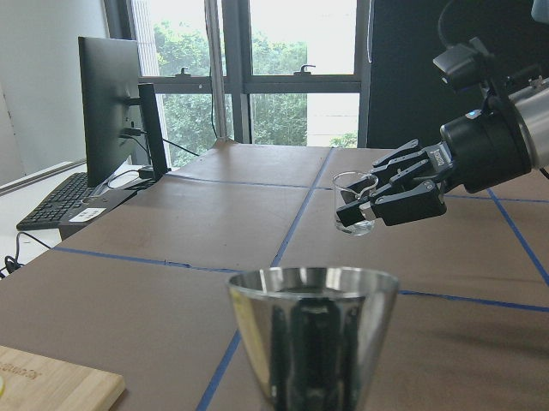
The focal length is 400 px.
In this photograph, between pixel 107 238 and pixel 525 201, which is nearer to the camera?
pixel 107 238

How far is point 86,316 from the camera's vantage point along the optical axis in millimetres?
528

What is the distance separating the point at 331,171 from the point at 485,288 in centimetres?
57.4

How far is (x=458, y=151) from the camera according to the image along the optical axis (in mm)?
362

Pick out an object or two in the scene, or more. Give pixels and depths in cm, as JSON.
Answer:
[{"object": "shiny jigger", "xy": [314, 337], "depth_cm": 20.9}]

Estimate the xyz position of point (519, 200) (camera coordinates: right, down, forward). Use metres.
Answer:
(0.523, -0.015, 0.853)

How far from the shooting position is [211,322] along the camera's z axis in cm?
51.1

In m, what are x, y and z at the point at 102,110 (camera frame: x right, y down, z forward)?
(-0.391, -0.220, 0.904)

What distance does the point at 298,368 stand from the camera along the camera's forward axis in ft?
0.701

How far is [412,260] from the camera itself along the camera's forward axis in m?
0.640

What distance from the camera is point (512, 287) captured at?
0.562 meters

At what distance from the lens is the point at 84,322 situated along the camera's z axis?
51.7 cm

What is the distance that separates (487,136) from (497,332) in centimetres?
26.0

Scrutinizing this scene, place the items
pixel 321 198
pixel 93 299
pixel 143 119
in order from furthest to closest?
pixel 143 119 > pixel 321 198 > pixel 93 299

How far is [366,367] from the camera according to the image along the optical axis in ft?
0.734

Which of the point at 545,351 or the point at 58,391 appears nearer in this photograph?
the point at 58,391

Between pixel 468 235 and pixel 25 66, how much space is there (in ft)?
7.675

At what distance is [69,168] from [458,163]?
1502mm
